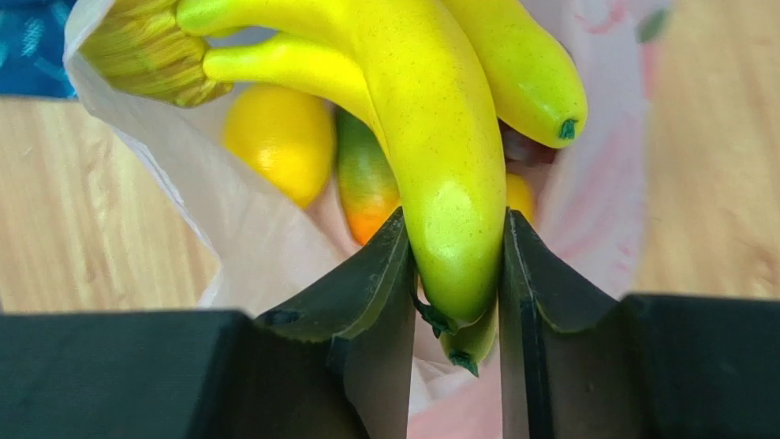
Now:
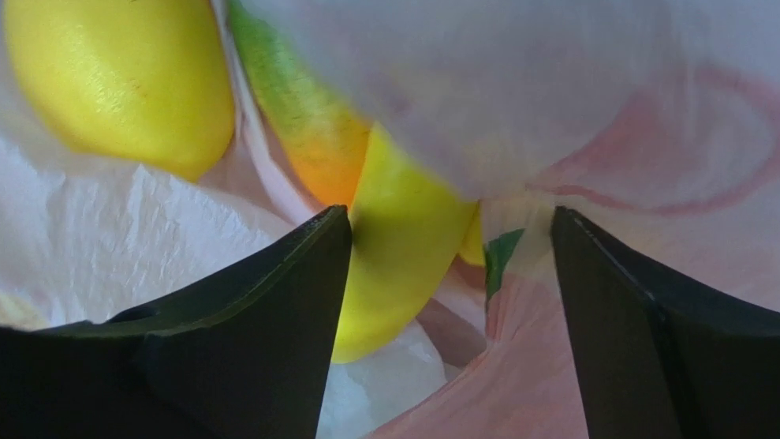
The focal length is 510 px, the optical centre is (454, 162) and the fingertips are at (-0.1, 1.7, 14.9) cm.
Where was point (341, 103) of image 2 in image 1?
[391, 188]
